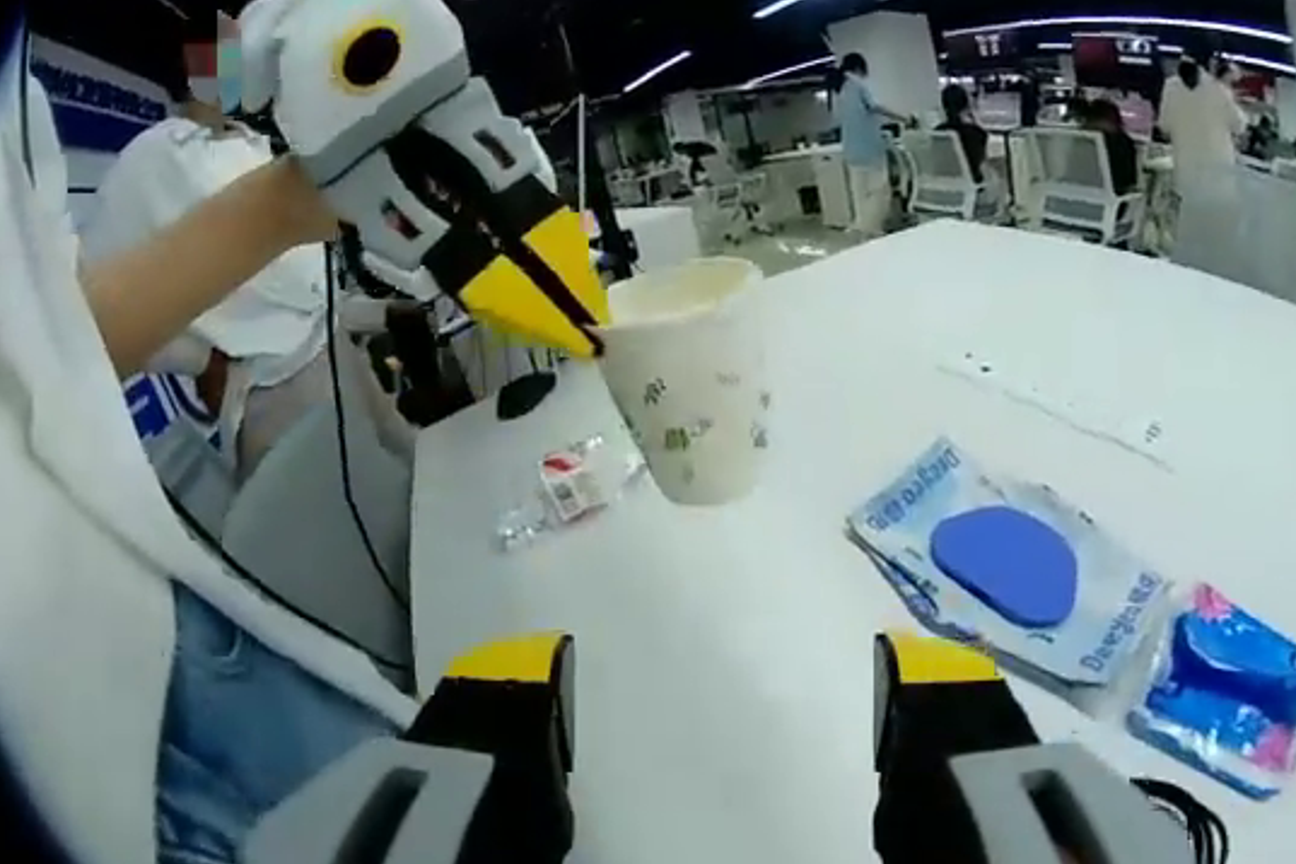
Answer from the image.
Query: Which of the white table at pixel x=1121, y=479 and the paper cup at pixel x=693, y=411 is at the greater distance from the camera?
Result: The white table.
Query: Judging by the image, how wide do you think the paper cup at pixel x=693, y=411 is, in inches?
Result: 2 in
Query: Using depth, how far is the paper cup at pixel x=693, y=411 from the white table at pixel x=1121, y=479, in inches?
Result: It's about 14 in.
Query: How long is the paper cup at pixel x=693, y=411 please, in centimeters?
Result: It's 9 cm long.
